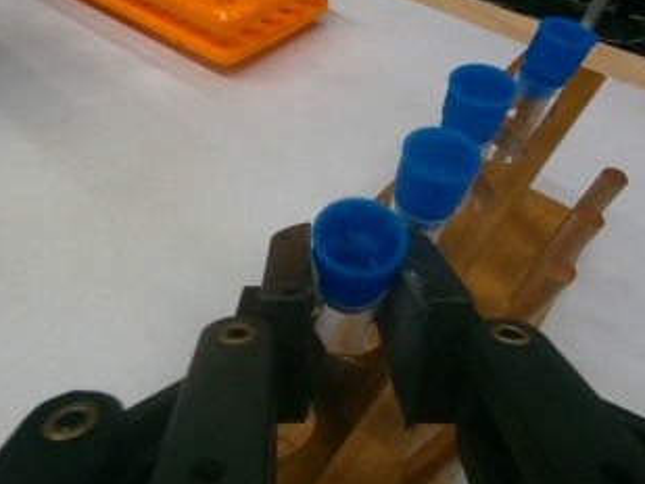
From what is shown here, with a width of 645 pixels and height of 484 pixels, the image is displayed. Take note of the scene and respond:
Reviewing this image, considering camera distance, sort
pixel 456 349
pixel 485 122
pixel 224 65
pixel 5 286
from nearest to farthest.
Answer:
pixel 456 349 → pixel 485 122 → pixel 5 286 → pixel 224 65

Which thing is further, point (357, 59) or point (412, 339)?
point (357, 59)

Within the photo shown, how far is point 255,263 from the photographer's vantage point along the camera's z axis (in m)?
0.226

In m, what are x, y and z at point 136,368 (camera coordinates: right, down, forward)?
(-0.079, 0.053, 0.188)

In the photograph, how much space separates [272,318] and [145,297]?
15.3 centimetres

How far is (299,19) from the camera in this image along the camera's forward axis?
1.146 ft

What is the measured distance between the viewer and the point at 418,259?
0.087m

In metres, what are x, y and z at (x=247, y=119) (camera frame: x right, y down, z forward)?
(-0.050, -0.081, 0.297)

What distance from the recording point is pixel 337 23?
387mm

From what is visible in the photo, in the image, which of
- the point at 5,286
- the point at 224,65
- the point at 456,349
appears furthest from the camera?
the point at 224,65

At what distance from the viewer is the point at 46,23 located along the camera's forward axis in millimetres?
359

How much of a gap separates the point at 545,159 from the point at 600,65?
1.083 feet

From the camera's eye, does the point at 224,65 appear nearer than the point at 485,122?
No

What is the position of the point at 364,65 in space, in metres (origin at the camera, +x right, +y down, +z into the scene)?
(0.032, -0.135, 0.347)

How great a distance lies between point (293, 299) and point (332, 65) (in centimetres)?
30.5

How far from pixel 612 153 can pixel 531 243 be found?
126 mm

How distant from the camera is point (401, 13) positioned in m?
0.405

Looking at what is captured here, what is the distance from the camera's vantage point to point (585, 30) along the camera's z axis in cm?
13.2

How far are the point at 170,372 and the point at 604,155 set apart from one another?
0.289 metres

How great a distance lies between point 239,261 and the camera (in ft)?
0.740

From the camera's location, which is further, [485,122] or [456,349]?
[485,122]

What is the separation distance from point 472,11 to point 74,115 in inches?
15.27

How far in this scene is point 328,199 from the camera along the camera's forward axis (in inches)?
10.12
